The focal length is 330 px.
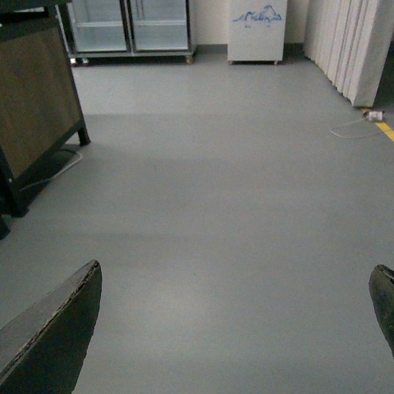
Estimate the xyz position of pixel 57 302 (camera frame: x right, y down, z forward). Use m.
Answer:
(-0.033, 0.025, 0.078)

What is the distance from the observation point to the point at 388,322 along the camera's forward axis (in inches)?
3.43

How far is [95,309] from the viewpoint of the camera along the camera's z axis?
0.308 ft

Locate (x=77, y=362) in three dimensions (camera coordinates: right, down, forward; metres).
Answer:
(-0.031, 0.043, 0.085)

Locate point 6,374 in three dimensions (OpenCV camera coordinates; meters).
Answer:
(-0.035, 0.033, 0.061)

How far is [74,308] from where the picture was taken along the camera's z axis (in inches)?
3.19

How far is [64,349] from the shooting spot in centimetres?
7.9

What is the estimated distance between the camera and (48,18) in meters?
1.448

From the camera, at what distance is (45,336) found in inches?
2.78

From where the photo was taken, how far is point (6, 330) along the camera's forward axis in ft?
0.232

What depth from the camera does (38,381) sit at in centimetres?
7.0

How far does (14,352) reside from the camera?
64 millimetres
